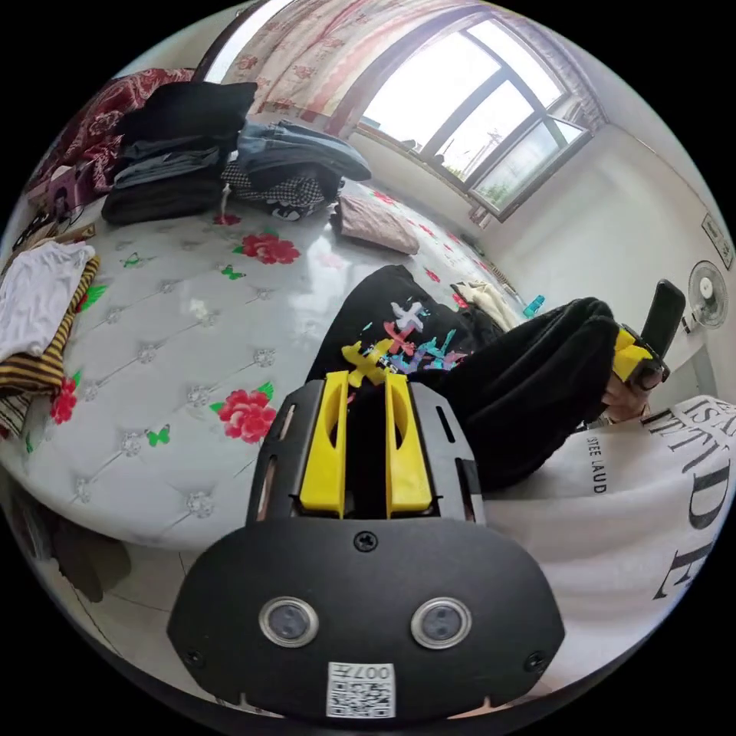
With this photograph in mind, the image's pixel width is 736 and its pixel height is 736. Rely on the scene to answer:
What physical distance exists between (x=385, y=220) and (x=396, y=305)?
57.2 centimetres

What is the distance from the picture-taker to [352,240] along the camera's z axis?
0.911 metres

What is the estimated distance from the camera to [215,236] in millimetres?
528

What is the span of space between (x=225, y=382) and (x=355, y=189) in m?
1.990

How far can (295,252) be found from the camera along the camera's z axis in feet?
2.207

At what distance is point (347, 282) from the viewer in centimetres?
72.5

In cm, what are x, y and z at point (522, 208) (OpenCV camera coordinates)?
(211.5, -231.8, 200.9)

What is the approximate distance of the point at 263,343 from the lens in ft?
1.510

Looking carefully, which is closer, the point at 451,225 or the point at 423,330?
the point at 423,330

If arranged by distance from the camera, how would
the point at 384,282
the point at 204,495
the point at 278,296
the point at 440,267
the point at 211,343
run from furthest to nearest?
the point at 440,267, the point at 384,282, the point at 278,296, the point at 211,343, the point at 204,495

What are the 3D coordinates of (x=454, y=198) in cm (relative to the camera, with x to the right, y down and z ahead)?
(111.3, -236.1, 217.7)

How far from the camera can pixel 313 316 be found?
0.575 metres

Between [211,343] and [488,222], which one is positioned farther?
[488,222]

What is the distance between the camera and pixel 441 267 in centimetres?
136.5

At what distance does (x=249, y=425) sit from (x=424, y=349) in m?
0.537

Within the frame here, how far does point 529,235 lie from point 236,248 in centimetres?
336.1

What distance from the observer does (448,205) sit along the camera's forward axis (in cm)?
226.0

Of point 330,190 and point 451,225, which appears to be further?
point 451,225

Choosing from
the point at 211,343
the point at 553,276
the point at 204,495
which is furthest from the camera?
the point at 553,276

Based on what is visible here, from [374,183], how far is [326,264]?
84.77 inches

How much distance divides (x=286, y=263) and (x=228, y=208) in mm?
468

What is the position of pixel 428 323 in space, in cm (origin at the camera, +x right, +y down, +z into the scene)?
(21.0, -18.9, 75.3)

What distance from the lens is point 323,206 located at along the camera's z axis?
3.049ft
